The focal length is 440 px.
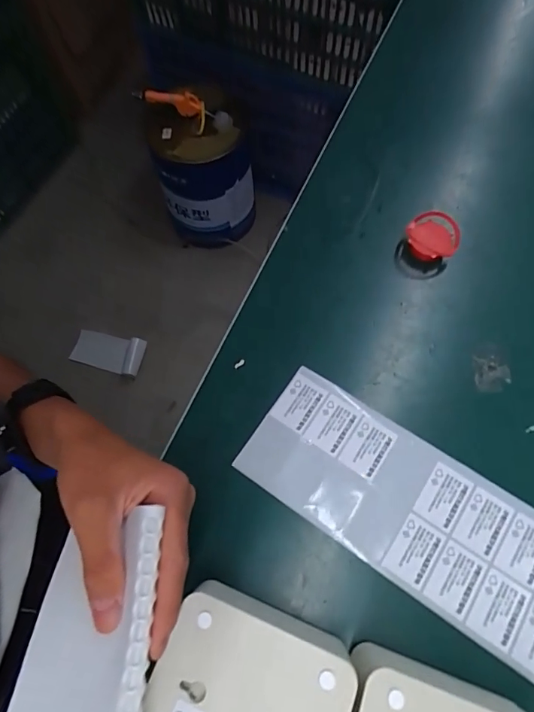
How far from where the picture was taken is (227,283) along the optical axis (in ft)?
3.790

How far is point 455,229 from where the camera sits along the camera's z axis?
14.30 inches

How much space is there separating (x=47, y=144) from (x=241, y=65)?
562 mm

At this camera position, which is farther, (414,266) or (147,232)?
(147,232)

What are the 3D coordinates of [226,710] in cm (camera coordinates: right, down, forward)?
(-2.1, 18.4, 22.9)

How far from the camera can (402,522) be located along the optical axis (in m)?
0.306

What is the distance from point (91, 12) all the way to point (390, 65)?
816 mm

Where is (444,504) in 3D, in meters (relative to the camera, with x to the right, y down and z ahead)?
(0.125, 0.105, 0.309)

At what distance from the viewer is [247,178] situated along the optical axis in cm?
104.4

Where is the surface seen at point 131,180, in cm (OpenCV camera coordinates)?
(-36.0, -46.5, 116.5)

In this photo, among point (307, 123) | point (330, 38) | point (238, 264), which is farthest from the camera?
point (238, 264)

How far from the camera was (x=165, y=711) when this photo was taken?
229mm

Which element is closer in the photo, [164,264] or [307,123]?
[307,123]

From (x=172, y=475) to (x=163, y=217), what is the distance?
102.8 cm

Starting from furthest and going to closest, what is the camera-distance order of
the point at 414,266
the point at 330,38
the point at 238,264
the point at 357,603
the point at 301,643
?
the point at 238,264 → the point at 330,38 → the point at 414,266 → the point at 357,603 → the point at 301,643

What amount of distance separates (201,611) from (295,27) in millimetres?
994

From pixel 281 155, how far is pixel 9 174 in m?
0.715

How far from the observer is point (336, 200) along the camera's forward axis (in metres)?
0.421

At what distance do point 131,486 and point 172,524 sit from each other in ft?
0.109

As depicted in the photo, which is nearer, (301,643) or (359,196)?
(301,643)

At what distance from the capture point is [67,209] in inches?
47.65

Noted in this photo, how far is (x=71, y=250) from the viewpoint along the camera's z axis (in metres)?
1.195

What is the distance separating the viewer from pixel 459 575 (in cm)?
29.4
